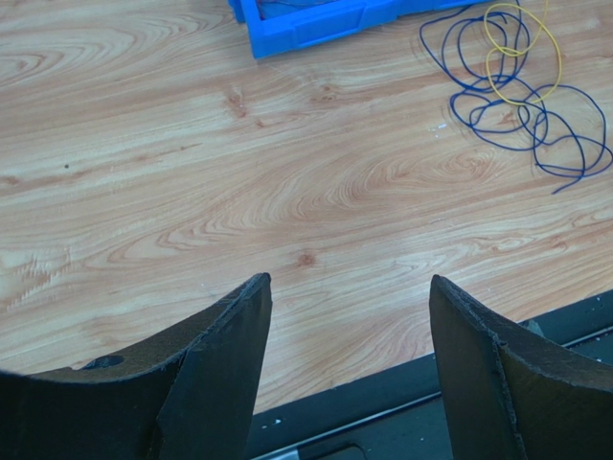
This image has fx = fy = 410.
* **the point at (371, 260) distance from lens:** 0.39 m.
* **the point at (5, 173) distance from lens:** 0.40 m.
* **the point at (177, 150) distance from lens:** 0.41 m.
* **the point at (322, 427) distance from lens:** 0.36 m.
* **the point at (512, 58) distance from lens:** 0.44 m.
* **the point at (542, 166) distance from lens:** 0.41 m.
